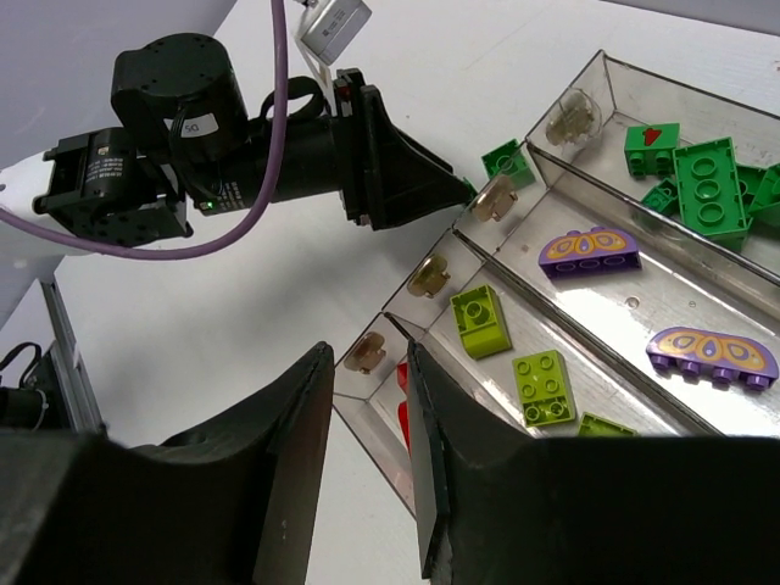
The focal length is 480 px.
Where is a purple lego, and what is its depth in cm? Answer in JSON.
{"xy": [726, 358], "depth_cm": 26.0}
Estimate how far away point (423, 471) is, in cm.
9.1
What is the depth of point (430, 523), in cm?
7.8
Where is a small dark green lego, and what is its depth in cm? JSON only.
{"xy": [651, 145], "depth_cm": 32.0}
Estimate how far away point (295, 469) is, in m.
0.095
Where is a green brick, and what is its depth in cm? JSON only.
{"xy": [594, 425], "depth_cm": 29.7}
